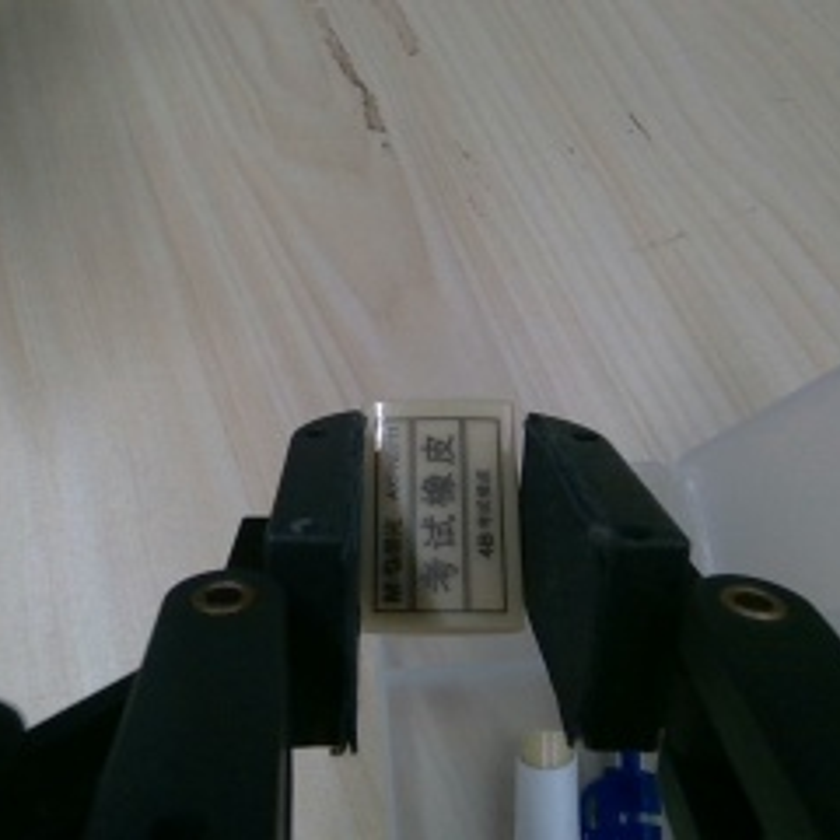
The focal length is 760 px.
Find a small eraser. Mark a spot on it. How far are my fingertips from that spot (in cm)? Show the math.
Where the fingertips would meet: at (426, 464), depth ≈ 11.2 cm
Small eraser: at (442, 544), depth ≈ 9.5 cm
Forward = object depth - fingertip depth = 9.5 - 11.2 = -1.7 cm
Right of the fingertips ≈ 0.1 cm
Down from the fingertips ≈ 0.9 cm
Distance = sqrt(forward^2 + right^2 + down^2) = sqrt((-1.7)^2 + 0.1^2 + 0.9^2) = 1.9 cm
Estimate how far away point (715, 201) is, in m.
0.236
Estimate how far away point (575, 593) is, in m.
0.076
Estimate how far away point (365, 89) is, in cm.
25.1
